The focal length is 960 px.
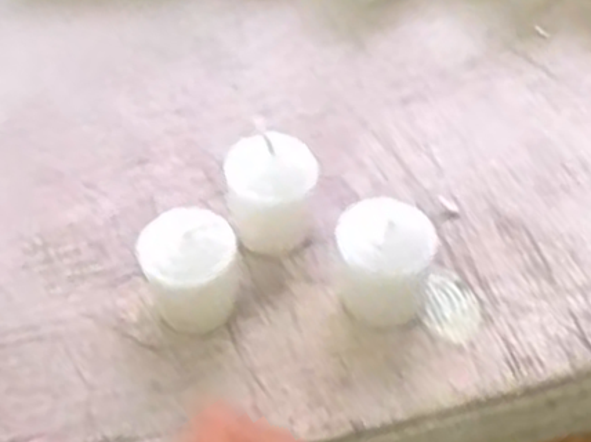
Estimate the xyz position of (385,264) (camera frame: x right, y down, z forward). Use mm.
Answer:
(34, 16, 359)

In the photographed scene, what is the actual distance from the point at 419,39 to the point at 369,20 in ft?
0.11

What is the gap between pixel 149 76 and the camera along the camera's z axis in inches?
19.62

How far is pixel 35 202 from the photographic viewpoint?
0.44m

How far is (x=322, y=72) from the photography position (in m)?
0.51

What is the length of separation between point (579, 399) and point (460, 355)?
0.05 meters

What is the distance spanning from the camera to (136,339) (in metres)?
0.39

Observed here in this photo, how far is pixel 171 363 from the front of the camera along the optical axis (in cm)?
38.4

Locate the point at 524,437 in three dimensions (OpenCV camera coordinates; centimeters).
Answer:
(9.4, 8.8, 39.6)

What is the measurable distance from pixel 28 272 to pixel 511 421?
21.2cm

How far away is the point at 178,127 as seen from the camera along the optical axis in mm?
476

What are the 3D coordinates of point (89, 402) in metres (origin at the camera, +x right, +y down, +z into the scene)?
(-0.081, 0.071, 0.374)

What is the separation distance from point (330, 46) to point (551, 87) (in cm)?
12.0

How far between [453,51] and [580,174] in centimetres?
11.1

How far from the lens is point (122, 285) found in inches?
16.06

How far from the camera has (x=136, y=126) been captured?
47.3 cm

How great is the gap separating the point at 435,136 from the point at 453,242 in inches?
2.76

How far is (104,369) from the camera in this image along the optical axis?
0.38m
